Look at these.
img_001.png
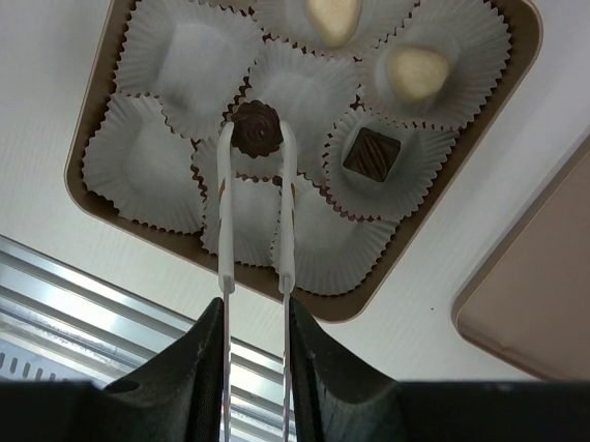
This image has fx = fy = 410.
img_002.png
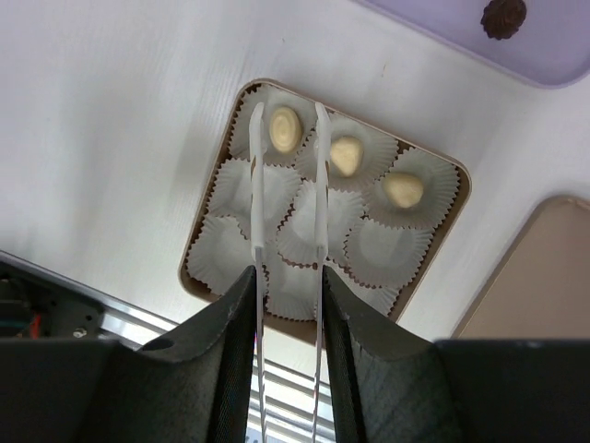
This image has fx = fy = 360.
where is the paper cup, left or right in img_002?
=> Right.
